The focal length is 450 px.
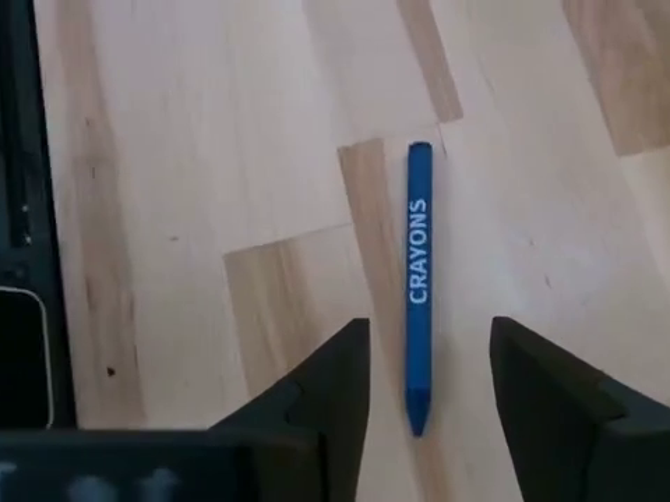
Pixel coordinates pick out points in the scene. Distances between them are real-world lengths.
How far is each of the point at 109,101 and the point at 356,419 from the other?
0.446 feet

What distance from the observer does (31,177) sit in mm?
153

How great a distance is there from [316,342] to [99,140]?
9.7 cm

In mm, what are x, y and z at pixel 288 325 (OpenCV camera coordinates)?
(-13, 22, 134)

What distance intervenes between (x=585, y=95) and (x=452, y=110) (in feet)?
0.133

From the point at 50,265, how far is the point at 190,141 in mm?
57

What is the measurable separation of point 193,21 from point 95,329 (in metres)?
0.105

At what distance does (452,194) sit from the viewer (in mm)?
132

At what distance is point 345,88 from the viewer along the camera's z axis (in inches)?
5.66

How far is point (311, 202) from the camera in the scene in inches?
5.47

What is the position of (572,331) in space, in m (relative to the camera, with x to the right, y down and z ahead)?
(0.067, 0.023, 0.120)

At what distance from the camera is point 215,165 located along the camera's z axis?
5.76 inches

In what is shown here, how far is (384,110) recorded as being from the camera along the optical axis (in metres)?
0.140

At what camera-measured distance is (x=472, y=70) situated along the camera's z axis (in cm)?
13.8

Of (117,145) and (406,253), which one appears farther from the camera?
(117,145)

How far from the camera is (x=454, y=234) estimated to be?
13.0 cm

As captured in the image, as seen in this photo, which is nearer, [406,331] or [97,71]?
[406,331]

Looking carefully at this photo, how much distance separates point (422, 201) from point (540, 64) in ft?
0.192

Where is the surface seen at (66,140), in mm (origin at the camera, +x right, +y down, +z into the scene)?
(-87, -36, 156)

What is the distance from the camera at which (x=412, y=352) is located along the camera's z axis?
0.400 ft

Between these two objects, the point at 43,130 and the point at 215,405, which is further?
the point at 43,130
